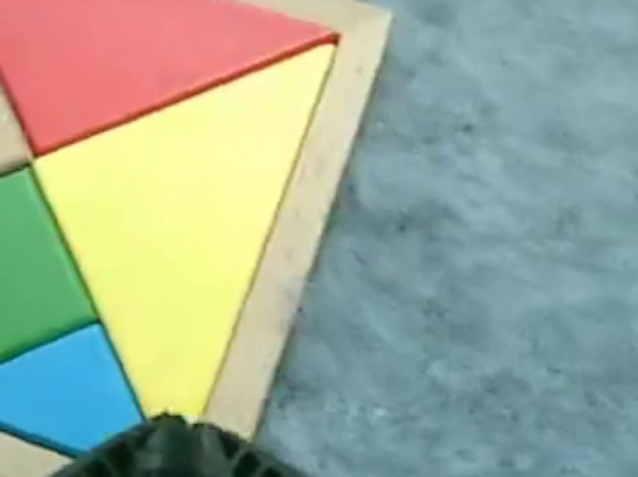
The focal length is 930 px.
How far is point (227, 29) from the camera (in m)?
0.20
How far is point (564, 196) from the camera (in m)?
0.19
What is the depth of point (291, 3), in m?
0.20
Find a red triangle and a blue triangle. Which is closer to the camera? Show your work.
Red triangle: at (95, 42), depth ≈ 19.3 cm
Blue triangle: at (60, 395), depth ≈ 16.7 cm
Compare the depths: 16.7 < 19.3
Answer: blue triangle
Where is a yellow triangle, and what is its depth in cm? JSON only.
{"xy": [165, 200], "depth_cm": 18.1}
